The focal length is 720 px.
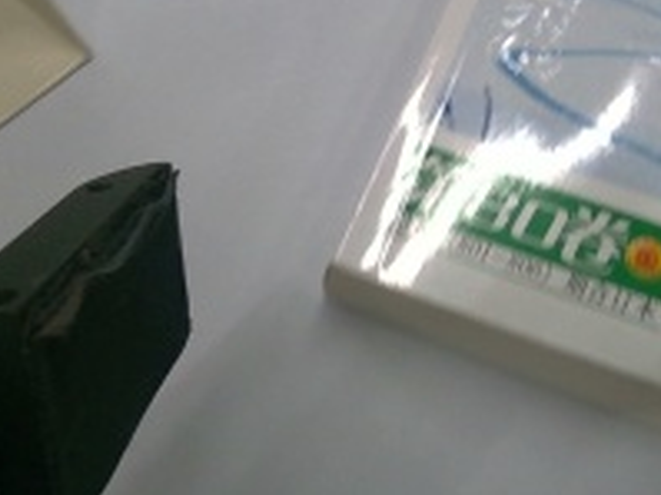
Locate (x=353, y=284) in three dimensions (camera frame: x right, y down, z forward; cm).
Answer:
(0.5, 0.6, 13.0)

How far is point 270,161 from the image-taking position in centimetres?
14.2

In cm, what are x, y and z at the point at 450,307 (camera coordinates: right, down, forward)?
(2.1, 1.1, 12.6)

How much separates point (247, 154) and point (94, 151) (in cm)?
2.9

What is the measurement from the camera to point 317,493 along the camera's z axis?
4.67 inches

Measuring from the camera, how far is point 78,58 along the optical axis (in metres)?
0.151

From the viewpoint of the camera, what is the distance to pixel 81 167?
0.142 meters

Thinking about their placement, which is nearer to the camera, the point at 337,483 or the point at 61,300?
the point at 61,300

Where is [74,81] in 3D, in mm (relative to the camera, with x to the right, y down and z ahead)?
(-51, -34, 149)

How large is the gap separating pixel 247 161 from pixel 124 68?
34 millimetres

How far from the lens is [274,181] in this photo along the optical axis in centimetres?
14.1

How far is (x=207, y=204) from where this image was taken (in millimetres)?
139

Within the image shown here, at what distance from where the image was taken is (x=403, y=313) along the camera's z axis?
12.9 cm

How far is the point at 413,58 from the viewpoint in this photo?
0.152 m

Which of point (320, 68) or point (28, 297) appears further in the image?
point (320, 68)

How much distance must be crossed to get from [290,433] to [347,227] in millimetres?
38

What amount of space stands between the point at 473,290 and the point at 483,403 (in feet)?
0.064

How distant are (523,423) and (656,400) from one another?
0.079 ft

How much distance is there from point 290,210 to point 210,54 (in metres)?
0.040

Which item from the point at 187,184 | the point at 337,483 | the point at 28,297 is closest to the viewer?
the point at 28,297

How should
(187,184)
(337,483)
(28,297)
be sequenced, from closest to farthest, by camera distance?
(28,297) < (337,483) < (187,184)

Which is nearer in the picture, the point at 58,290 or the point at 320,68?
the point at 58,290

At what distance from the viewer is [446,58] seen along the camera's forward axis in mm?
147
